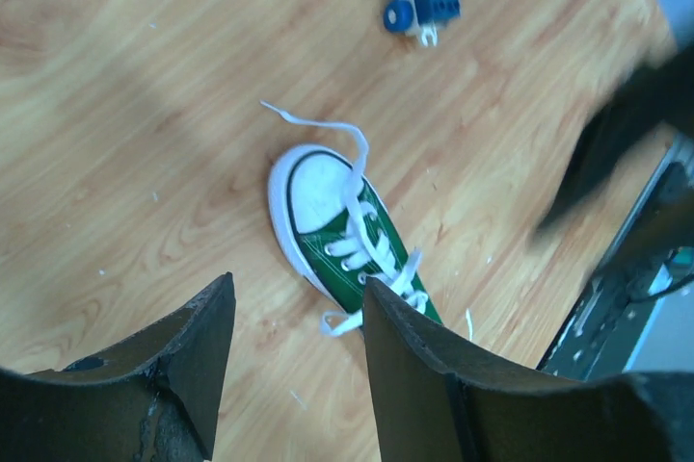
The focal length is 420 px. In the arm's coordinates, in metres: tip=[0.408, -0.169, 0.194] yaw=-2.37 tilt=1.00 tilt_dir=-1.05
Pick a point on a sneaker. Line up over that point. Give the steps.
Sneaker: pixel (335, 233)
Spot straight below the gripper: (211, 270)
Gap right in the image ≈ 0.084 m
Gap up in the image ≈ 0.029 m
Image right, in the arm's axes = (cos(yaw), sin(yaw)) = (cos(-2.37), sin(-2.37)) = (-0.717, -0.697)
Image up, in the arm's axes = (-sin(yaw), cos(yaw)) = (0.697, -0.717)
Move = gap right × image right + gap up × image up = 0.084 × (-0.717, -0.697) + 0.029 × (0.697, -0.717) = (-0.040, -0.079) m
Goal = tip + move = (0.408, -0.169) + (-0.040, -0.079) = (0.368, -0.248) m
Length of the move = √((-0.040)² + (-0.079)²) = 0.089 m
Lined up before the move (within 0.02 m)? 0.089 ≥ 0.02, so no
